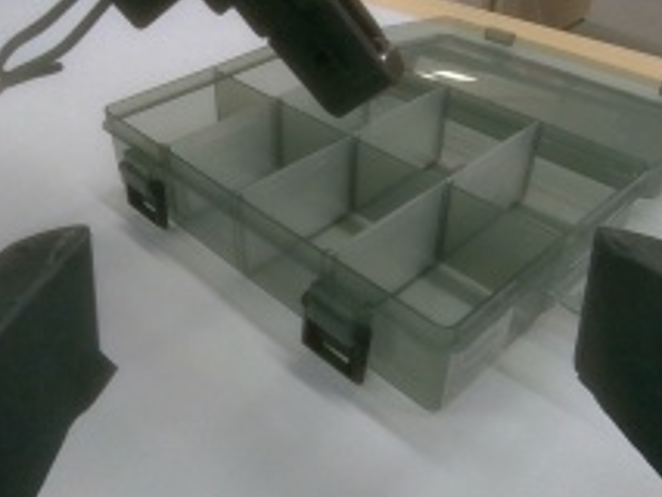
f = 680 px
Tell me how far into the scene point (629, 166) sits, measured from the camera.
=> Roughly 275 mm
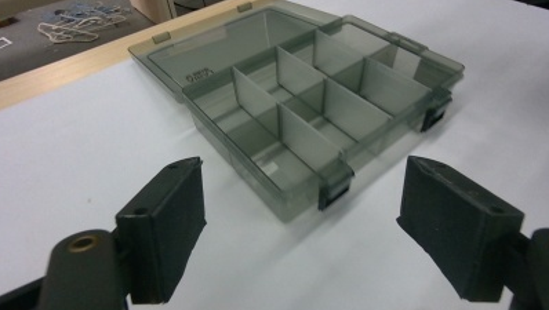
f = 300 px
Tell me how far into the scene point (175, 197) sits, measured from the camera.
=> Roughly 77 mm
